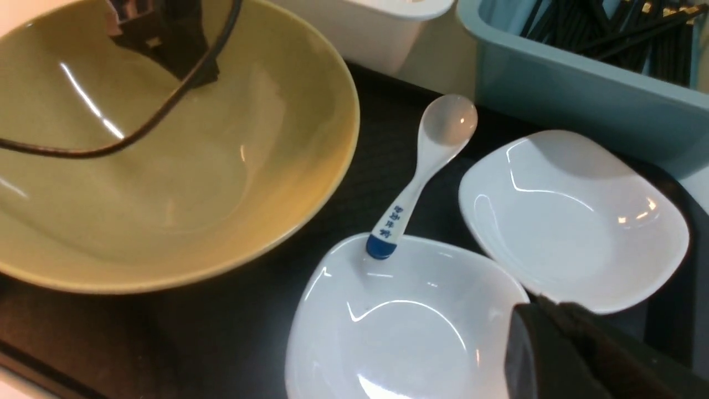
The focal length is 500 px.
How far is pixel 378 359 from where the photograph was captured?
28.3cm

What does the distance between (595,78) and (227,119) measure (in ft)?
0.82

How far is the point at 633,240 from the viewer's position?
1.073 ft

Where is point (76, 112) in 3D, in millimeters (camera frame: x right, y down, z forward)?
(-185, -61, 323)

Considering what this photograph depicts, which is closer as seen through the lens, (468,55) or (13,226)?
(13,226)

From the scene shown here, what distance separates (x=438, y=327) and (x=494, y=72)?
18.6 centimetres

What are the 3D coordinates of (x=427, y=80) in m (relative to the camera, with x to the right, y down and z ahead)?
(0.053, -0.108, 0.423)

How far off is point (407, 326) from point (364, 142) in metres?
0.15

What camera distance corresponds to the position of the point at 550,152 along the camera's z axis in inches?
14.13

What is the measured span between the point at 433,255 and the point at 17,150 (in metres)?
0.24

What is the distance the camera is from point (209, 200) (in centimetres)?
34.0

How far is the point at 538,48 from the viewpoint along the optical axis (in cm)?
32.4

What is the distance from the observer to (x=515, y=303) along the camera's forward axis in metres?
0.28

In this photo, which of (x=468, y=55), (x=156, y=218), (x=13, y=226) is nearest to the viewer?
(x=13, y=226)

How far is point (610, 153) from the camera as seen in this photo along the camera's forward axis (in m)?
0.38

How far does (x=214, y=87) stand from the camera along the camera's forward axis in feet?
1.18

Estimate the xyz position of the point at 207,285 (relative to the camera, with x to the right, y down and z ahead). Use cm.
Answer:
(-9.7, 4.7, 31.0)

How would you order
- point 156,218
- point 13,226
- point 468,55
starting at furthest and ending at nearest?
point 468,55 → point 156,218 → point 13,226

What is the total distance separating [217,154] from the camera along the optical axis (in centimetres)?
36.0

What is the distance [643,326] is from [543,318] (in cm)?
25.0

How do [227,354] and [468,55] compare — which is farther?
[468,55]

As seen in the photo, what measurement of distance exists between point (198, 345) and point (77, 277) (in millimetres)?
88

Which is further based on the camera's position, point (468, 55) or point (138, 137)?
point (468, 55)
